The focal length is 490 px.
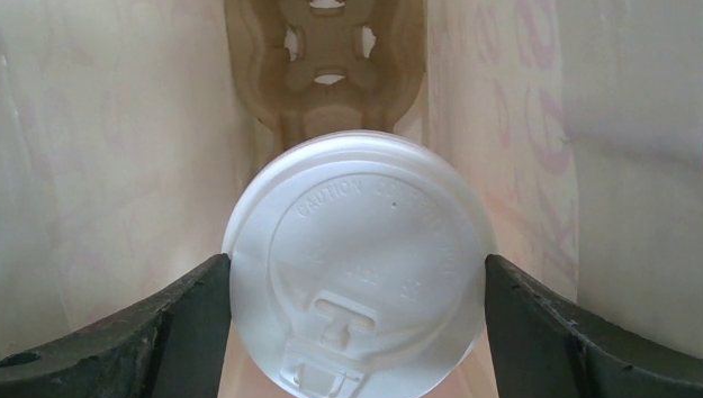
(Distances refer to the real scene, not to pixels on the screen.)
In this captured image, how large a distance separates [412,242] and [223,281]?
0.175 ft

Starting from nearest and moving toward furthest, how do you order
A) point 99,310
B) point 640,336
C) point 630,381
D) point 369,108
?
point 630,381
point 640,336
point 99,310
point 369,108

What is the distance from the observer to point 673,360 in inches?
2.89

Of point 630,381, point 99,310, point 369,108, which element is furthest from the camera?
point 369,108

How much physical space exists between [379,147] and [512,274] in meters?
0.049

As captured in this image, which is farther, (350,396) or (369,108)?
(369,108)

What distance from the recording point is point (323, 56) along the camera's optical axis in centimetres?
27.2

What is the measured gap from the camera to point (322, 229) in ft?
0.462

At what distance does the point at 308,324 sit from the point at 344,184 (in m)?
0.043

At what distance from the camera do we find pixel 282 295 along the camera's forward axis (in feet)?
0.469

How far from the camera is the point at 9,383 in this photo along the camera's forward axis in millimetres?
56

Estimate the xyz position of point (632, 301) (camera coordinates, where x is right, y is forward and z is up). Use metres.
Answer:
(0.057, 0.095, -0.021)

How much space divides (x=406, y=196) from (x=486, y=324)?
0.046m

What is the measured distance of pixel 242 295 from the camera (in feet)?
0.471

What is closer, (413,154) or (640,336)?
(640,336)

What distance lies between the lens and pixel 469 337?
0.464ft

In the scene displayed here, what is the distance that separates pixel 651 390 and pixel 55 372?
0.078 m

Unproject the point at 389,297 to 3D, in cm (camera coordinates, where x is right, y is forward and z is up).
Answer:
(1.1, 14.3, -2.9)

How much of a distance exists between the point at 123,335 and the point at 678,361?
9.1cm

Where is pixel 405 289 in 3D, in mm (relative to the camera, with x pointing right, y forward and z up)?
(16, 142, -27)

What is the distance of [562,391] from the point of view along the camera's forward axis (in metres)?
0.087

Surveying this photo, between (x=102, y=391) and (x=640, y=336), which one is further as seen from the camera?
(x=640, y=336)

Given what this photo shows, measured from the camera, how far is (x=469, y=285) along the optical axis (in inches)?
5.51
